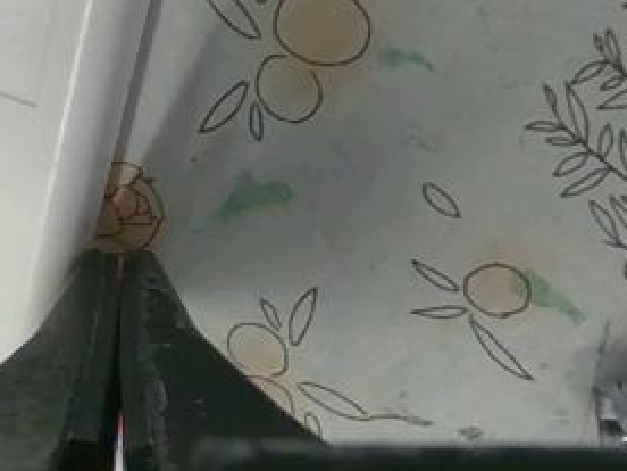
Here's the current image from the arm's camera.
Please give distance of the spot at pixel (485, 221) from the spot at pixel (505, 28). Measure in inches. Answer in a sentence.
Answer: distance from the spot at pixel (485, 221) to the spot at pixel (505, 28) is roughly 1 inch
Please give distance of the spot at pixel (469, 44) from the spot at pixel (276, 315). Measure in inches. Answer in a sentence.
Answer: distance from the spot at pixel (469, 44) to the spot at pixel (276, 315) is roughly 2 inches
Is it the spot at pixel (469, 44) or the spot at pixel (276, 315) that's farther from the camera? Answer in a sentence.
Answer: Given the spot at pixel (469, 44) and the spot at pixel (276, 315), the farther one from the lens is the spot at pixel (276, 315).
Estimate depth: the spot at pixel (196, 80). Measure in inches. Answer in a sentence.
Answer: The camera is separated from the spot at pixel (196, 80) by 5 inches.
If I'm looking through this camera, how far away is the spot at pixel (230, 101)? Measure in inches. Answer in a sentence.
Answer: The distance between the camera and the spot at pixel (230, 101) comes out to 5 inches.
